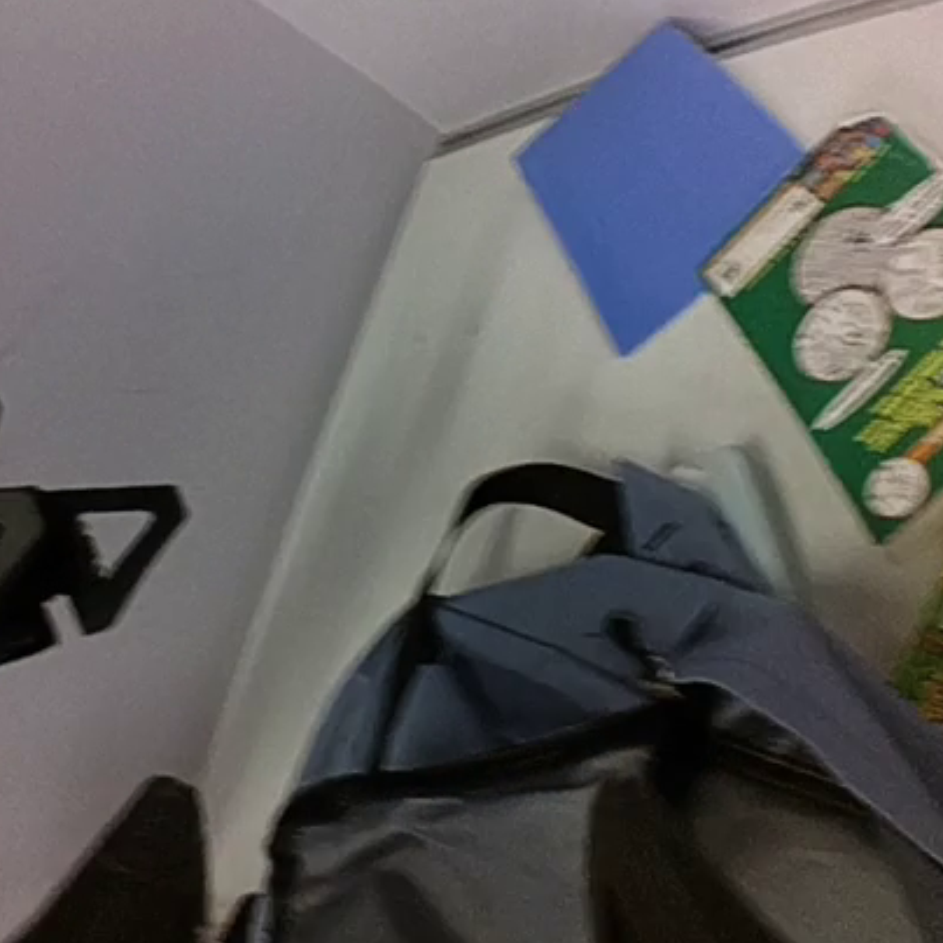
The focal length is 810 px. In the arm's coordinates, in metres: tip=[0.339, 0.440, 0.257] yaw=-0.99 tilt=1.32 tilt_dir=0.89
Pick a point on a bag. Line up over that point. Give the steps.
Bag: pixel (549, 776)
Spot straight below the gripper: (913, 841)
Gap right in the image: about -0.099 m
Gap up in the image: about 0.047 m
Image right, in the arm's axes = (cos(yaw), sin(yaw)) = (cos(-0.99), sin(-0.99)) = (0.549, -0.836)
Image up, in the arm's axes = (-sin(yaw), cos(yaw)) = (0.836, 0.549)
Move = gap right * image right + gap up * image up = -0.099 * (0.549, -0.836) + 0.047 * (0.836, 0.549) = (-0.015, 0.109) m
New position = tip + move = (0.339, 0.440) + (-0.015, 0.109) = (0.324, 0.549) m
Length of the move = sqrt((-0.015)^2 + 0.109^2) = 0.110 m
Lined up before the move (within 0.02 m)? 0.110 >= 0.02, so no
